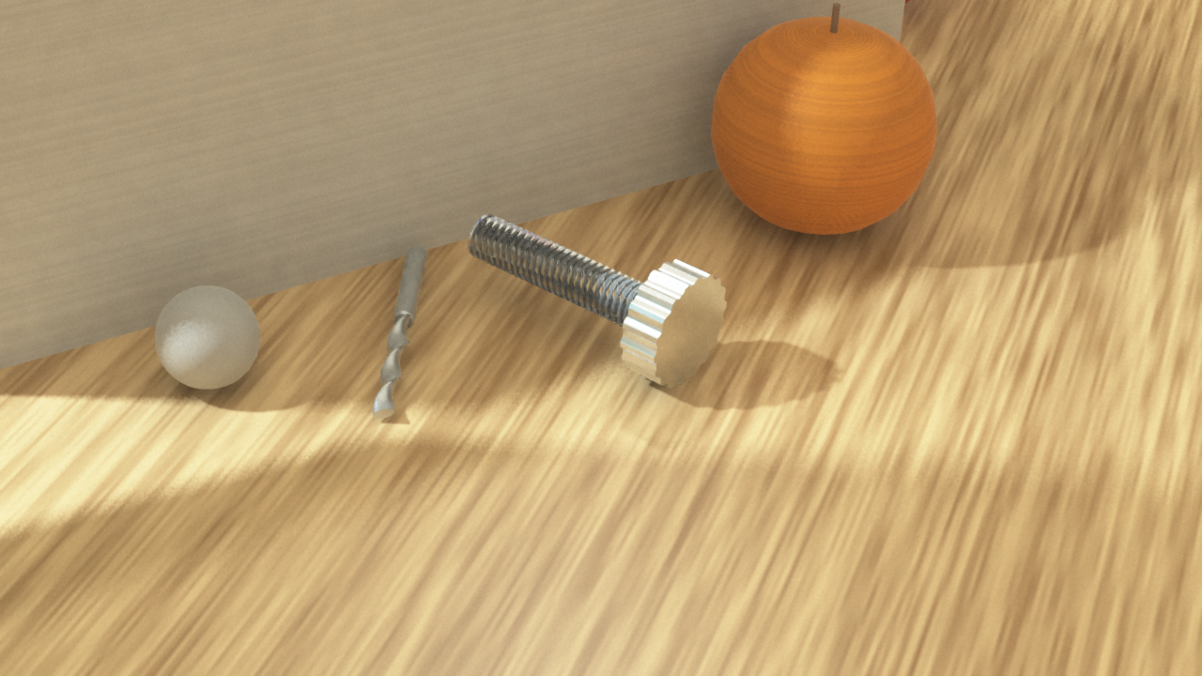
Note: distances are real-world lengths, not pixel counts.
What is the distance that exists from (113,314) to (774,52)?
237mm

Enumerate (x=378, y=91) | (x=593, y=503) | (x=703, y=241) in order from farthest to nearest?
(x=703, y=241)
(x=378, y=91)
(x=593, y=503)

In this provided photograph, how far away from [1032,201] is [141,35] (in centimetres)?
33.2

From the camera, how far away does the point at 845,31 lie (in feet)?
2.336

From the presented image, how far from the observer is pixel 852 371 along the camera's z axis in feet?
2.204

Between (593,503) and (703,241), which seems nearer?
(593,503)

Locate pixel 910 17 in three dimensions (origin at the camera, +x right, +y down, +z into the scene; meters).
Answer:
(0.132, -0.137, 0.891)

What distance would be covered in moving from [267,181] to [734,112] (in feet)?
0.526

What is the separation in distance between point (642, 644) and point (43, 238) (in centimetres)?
22.8

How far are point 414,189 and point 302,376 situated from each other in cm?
8.5

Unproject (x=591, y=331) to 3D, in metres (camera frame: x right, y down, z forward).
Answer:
(-0.003, -0.002, 0.685)

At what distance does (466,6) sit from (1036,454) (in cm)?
23.2

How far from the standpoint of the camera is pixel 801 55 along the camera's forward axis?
2.303ft

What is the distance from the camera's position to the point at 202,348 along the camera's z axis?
0.630 meters

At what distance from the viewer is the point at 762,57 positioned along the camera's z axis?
709 mm

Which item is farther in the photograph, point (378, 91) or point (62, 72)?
point (378, 91)

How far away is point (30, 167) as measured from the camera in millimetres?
625

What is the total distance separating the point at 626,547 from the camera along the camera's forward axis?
595 millimetres

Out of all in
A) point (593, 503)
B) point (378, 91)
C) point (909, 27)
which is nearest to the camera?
point (593, 503)

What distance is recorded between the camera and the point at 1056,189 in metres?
0.774

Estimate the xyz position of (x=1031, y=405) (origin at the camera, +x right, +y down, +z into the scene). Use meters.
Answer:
(0.137, 0.021, 0.660)

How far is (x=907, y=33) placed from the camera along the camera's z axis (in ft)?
2.882
